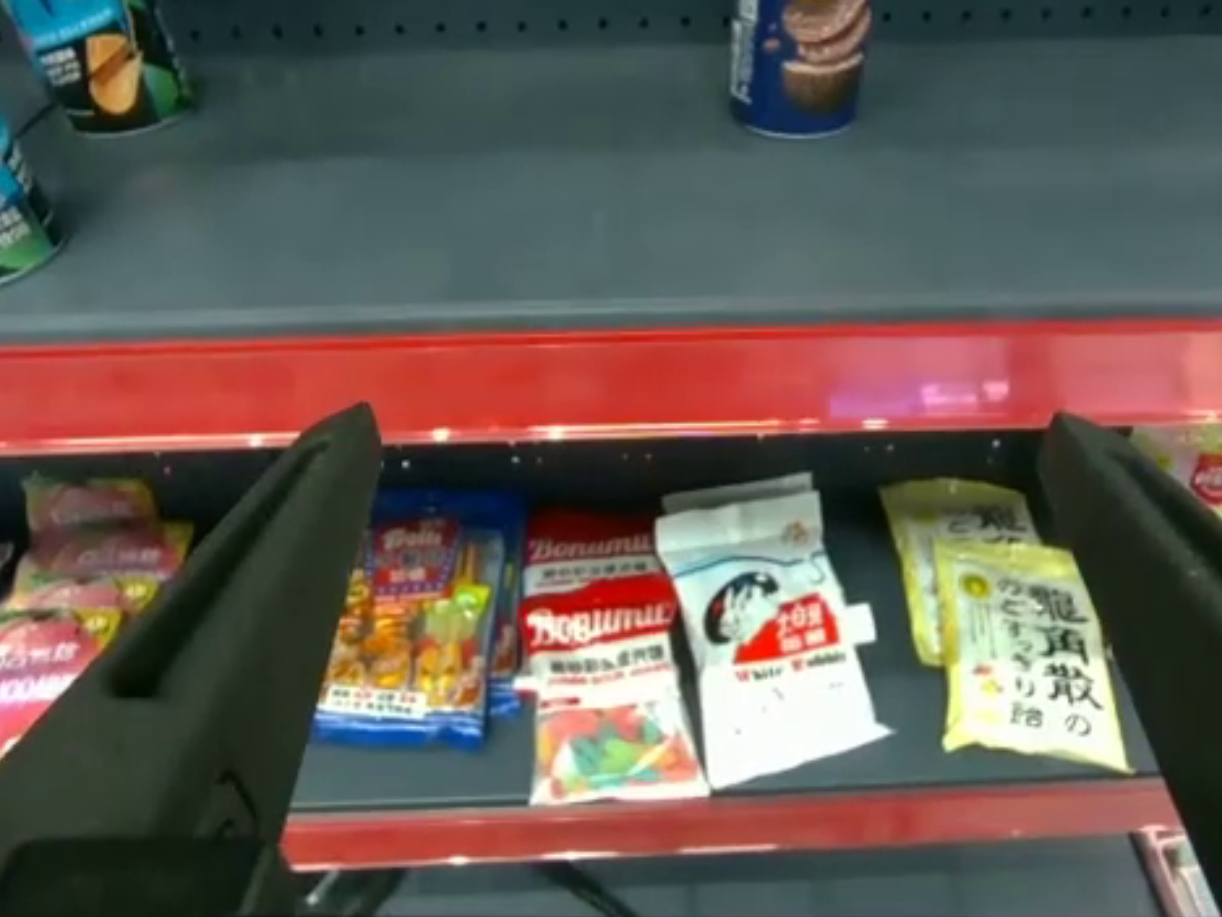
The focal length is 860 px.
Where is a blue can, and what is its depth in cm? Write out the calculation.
Location: (776, 40)
Edges: (732, 65), (860, 65)
Span in pixels = 860 − 732 = 128 px
True span ≈ 6.3 cm
Distance = focal length × true span ÷ span in pixels = 860 × 6.3 ÷ 128 = 42.3 cm
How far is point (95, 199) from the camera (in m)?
0.394
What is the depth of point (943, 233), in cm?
35.5
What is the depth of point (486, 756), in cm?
62.9
